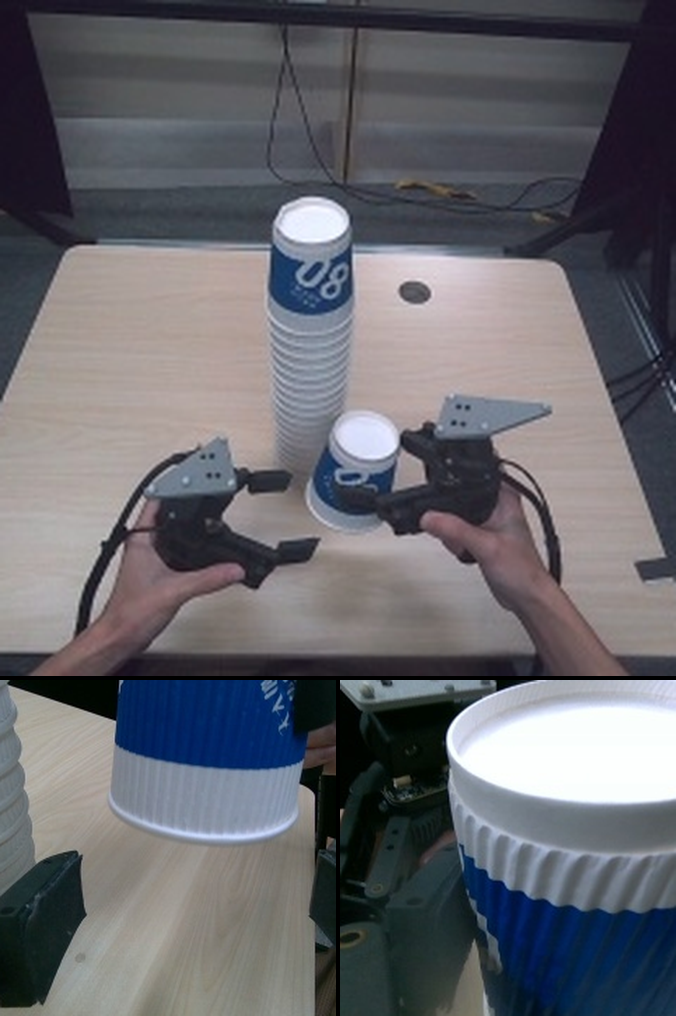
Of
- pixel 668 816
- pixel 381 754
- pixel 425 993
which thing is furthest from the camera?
pixel 381 754

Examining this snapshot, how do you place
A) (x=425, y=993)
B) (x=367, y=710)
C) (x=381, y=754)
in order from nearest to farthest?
(x=425, y=993), (x=367, y=710), (x=381, y=754)

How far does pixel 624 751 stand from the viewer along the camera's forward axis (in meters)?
0.061

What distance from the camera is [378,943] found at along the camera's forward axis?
66mm

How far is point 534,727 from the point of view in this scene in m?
0.073

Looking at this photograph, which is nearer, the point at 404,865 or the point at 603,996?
the point at 603,996

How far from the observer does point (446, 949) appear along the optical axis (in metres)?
0.074

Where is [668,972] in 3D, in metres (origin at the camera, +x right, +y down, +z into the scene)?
(0.028, 0.022, 0.059)

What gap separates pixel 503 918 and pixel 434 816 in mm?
139

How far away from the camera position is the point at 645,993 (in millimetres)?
61

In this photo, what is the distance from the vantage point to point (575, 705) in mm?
81

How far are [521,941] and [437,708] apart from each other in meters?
0.150

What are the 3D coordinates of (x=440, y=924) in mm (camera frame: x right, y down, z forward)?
(-12, 14, 71)

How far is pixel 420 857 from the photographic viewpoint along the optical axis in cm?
19.2

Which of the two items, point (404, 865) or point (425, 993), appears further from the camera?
point (404, 865)

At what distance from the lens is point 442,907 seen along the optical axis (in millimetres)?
72

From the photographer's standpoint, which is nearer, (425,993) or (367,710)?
(425,993)

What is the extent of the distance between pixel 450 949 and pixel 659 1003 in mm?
42

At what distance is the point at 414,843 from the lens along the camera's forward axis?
0.611 ft

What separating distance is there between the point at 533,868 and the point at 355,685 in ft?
0.481

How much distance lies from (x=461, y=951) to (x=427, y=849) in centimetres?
12.3

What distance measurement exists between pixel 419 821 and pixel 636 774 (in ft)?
0.493

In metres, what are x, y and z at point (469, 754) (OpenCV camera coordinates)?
(-0.007, -0.017, 0.065)
